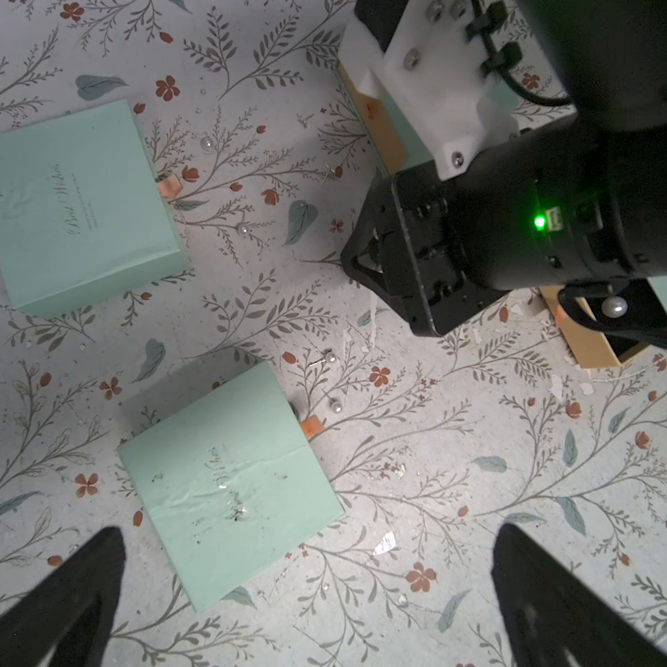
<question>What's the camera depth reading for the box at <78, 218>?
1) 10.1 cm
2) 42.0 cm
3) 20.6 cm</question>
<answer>3)</answer>
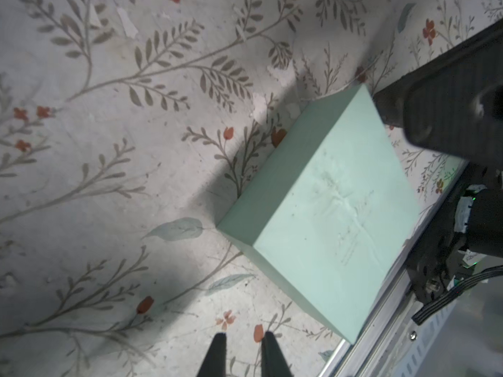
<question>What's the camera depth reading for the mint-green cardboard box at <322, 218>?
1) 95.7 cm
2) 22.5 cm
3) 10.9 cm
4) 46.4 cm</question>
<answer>3)</answer>
